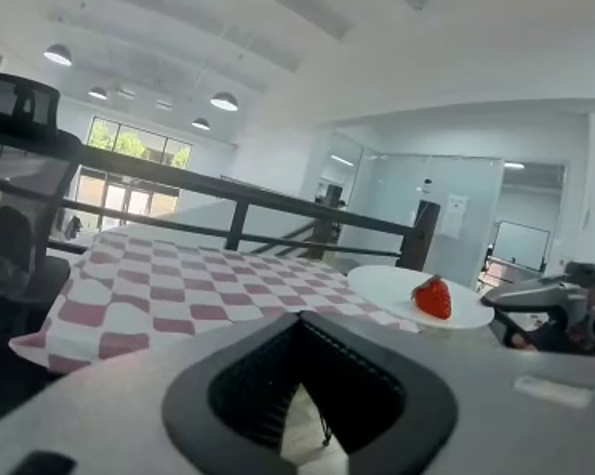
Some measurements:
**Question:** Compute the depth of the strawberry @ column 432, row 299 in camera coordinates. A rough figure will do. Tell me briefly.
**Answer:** Depth: 0.2 meters.

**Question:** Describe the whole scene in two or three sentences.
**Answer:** A gripper's dark jaws fill the bottom of the view, facing a checkered cloth and a round plate with a strawberry on it. Behind them is a dark railing, and beyond that a bright indoor space with white walls, hanging dome lamps, a large window and glass panels.

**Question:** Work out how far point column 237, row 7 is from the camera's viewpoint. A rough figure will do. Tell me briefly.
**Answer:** Looks like 2.8 meters.

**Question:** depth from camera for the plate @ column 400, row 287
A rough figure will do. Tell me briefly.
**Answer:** Roughly 0.3 meters.

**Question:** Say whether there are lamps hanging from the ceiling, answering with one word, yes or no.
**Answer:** Yes

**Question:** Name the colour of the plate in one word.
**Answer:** White

